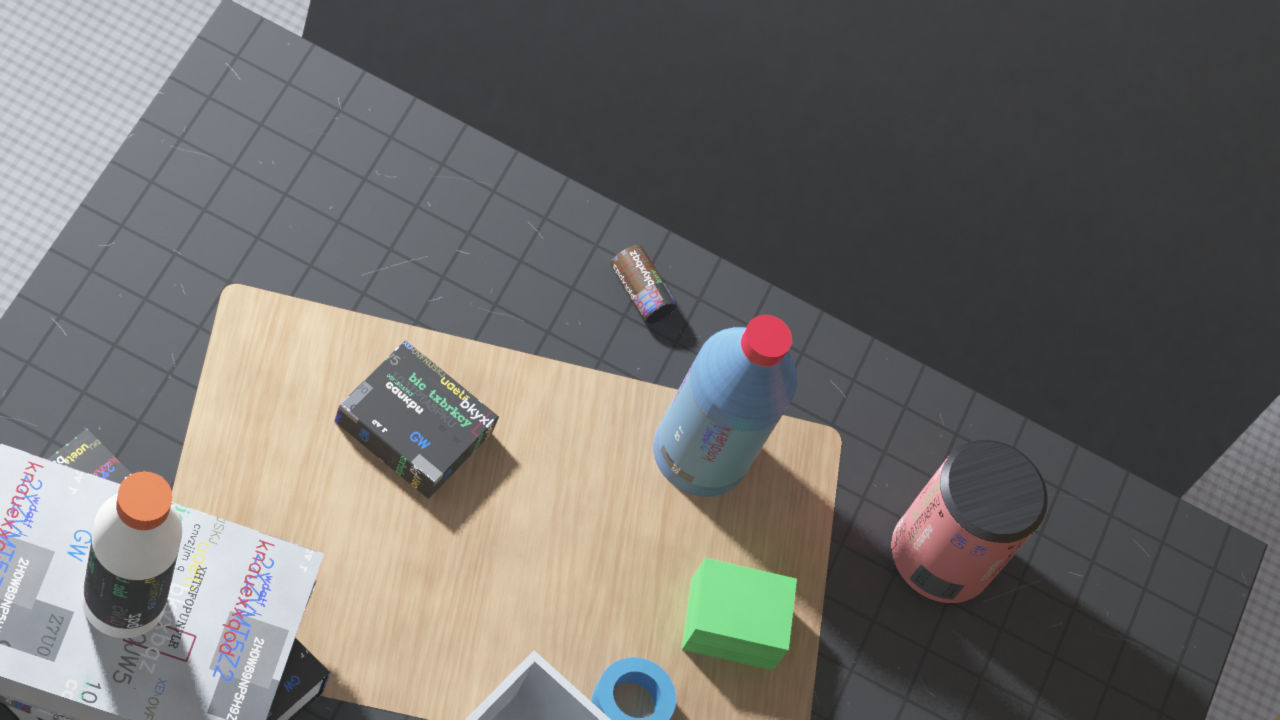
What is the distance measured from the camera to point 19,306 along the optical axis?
1.830 m

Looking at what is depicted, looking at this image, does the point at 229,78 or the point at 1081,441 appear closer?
the point at 229,78

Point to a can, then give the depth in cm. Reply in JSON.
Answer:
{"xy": [969, 521], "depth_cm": 179.8}

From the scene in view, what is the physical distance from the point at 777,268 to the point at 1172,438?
36.3 centimetres

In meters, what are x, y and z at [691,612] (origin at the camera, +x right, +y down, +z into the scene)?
(0.034, 0.165, 1.825)

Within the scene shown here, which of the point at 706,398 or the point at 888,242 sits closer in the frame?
the point at 706,398

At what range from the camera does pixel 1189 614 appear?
1934 millimetres

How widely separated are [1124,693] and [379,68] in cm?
89.1

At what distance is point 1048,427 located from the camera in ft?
7.892

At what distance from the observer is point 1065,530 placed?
6.371 ft

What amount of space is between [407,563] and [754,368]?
10.27 inches

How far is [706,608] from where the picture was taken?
1806 millimetres

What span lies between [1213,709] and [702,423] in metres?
1.262

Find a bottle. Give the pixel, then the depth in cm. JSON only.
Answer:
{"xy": [726, 407], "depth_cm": 178.2}

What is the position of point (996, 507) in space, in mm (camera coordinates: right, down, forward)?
(231, 96, 1808)

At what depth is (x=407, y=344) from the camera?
6.090 ft

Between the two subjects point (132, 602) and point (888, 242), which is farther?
point (888, 242)

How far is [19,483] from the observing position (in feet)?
5.534

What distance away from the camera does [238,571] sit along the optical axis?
1694 mm
